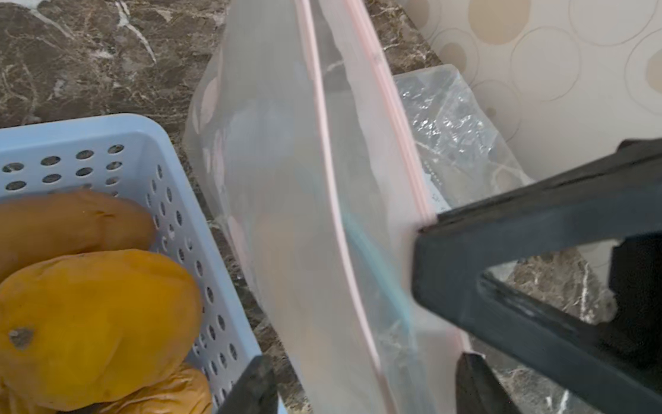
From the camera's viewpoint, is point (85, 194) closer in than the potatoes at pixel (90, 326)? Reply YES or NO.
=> NO
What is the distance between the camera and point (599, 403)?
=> 8.8cm
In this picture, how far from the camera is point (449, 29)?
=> 65.3cm
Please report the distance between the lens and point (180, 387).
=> 21.9cm
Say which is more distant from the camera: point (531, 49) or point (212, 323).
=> point (531, 49)
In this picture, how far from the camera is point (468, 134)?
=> 50.0cm
